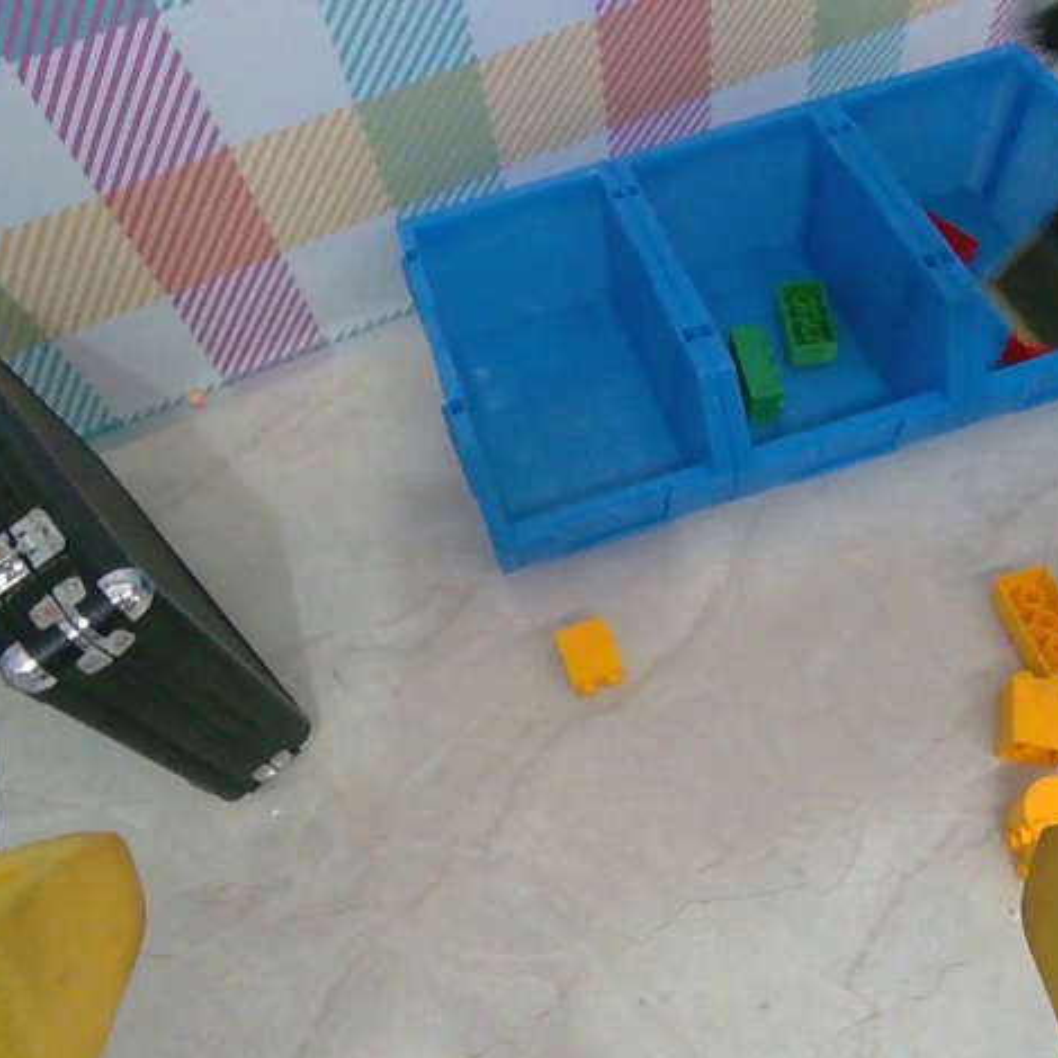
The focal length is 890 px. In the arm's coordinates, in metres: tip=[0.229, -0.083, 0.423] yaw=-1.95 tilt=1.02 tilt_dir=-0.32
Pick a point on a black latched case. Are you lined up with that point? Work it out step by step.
Black latched case: at (93, 617)
Where the gripper would land if lowered vertically: (663, 1053)
Offset right in the image ≈ -0.212 m
Offset up in the image ≈ 0.143 m
Image right, in the arm's axes = (cos(yaw), sin(yaw)) = (cos(-1.95), sin(-1.95)) = (-0.370, -0.929)
Image up, in the arm's axes = (-sin(yaw), cos(yaw)) = (0.929, -0.370)
Move = offset right × image right + offset up × image up = -0.212 × (-0.370, -0.929) + 0.143 × (0.929, -0.370) = (0.211, 0.144) m
Goal = tip + move = (0.229, -0.083) + (0.211, 0.144) = (0.440, 0.061) m
Length of the move = √(0.211² + 0.144²) = 0.255 m
Lined up (within 0.02 m)? 0.255 ≥ 0.02, so no
